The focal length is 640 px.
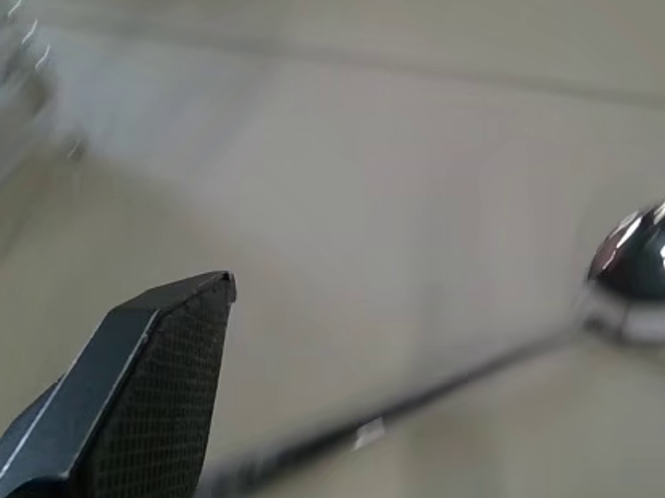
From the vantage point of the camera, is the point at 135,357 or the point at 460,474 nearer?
the point at 135,357

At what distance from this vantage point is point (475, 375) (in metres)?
0.171

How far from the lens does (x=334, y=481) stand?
0.155 meters

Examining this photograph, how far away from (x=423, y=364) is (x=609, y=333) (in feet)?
0.172

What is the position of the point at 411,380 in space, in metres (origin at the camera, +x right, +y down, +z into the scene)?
(0.022, 0.036, 0.172)

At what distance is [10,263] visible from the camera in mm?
216

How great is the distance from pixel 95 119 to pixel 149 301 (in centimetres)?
20.1

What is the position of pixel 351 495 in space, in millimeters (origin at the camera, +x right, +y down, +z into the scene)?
(5, 60, 153)

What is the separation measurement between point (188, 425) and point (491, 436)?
101 mm

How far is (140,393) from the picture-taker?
68 mm

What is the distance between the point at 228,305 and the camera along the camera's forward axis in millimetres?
103

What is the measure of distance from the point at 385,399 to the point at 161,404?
10.4 cm

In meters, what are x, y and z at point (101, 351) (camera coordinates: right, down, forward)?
(-0.025, 0.011, 0.071)

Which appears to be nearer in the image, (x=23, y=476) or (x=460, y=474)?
(x=23, y=476)

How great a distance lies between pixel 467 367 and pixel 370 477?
4.1 cm

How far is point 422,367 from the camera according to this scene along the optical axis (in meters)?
0.175

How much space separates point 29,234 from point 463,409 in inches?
6.23

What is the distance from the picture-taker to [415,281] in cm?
19.4

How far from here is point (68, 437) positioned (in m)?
0.060

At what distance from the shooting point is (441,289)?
19.1 cm
